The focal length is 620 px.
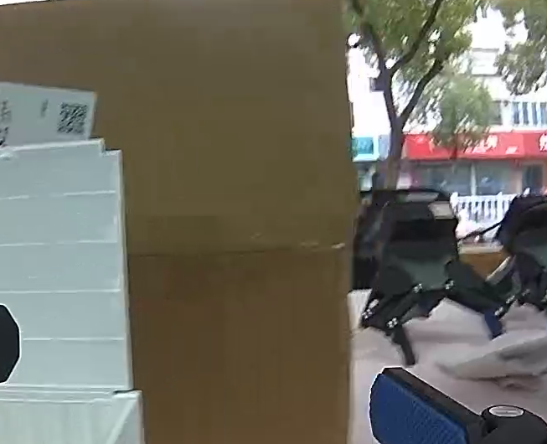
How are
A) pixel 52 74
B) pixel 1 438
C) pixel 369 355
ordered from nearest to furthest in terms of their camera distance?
pixel 1 438 → pixel 52 74 → pixel 369 355

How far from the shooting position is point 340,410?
0.334 metres

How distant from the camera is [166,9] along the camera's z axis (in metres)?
0.314

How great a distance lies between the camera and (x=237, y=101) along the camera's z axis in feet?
1.045

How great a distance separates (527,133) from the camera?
397.1 cm

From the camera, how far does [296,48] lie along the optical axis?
1.065 ft

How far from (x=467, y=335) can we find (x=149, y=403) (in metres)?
0.457

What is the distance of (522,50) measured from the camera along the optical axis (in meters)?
3.887

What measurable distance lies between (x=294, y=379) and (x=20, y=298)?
0.156 metres

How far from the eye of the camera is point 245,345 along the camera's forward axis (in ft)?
1.057

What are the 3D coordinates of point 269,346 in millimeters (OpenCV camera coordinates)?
(-1, 65, 324)

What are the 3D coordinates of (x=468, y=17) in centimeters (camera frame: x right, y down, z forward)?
(134.5, -134.9, 390.9)

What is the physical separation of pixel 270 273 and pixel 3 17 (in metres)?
0.199

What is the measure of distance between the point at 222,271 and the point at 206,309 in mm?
22

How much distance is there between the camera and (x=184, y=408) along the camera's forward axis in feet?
1.055

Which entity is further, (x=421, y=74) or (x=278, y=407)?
(x=421, y=74)

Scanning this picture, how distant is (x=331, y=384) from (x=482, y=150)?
397.4 cm

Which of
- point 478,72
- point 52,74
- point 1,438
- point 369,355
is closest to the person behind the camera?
point 1,438

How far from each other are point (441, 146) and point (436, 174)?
189mm

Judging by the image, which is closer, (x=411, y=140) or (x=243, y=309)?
(x=243, y=309)

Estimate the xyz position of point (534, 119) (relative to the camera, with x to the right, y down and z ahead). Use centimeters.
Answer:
(178.8, -68.1, 395.7)

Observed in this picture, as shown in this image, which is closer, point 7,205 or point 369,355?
point 7,205

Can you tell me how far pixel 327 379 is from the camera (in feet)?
1.083
